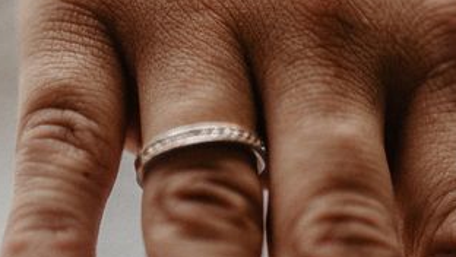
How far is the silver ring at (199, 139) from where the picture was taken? 0.238 m.
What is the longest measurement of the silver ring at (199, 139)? 0.019 m.
